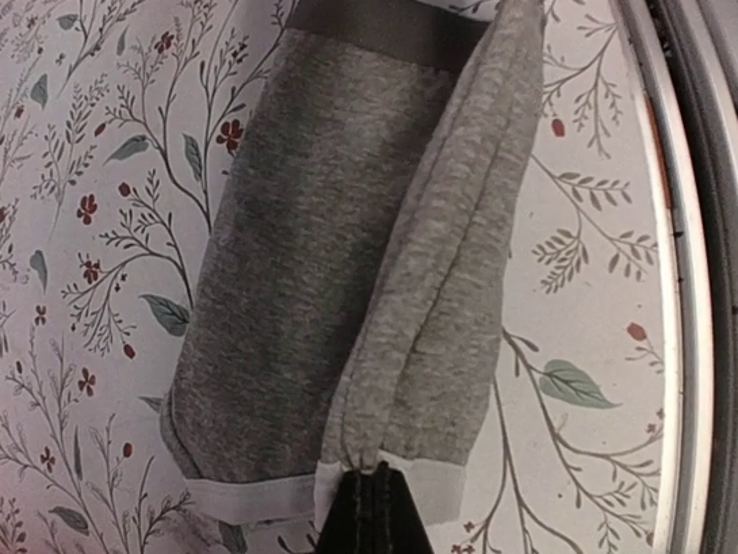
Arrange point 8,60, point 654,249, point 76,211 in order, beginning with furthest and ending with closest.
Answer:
point 8,60 → point 76,211 → point 654,249

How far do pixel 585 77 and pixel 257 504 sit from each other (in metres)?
0.223

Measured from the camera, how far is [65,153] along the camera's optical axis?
0.757ft

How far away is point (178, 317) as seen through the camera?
0.648 feet

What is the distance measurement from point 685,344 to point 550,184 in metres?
0.096

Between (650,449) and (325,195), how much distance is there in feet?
0.530

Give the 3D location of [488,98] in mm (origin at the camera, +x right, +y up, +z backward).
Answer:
(30, 45, -107)

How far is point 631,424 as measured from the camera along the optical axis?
0.496 feet

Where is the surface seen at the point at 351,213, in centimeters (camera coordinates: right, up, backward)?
(-0.7, 2.4, -17.3)

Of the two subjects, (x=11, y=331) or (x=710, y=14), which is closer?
(x=710, y=14)

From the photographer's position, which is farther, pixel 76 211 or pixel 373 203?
pixel 76 211

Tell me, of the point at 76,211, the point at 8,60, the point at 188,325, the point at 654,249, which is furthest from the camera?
the point at 8,60

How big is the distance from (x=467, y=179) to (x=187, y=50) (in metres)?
0.195

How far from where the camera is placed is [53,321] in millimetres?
216

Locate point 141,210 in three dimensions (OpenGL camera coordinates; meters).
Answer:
(-0.114, 0.032, -0.210)

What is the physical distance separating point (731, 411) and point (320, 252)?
19.3 cm

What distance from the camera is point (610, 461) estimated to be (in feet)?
0.496

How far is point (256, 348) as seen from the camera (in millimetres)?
169

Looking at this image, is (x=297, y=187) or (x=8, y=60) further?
(x=8, y=60)

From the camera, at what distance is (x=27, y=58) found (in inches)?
10.25

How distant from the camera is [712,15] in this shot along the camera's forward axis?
0.160m

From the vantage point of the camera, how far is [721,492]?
0.496ft

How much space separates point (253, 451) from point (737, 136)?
0.243 m
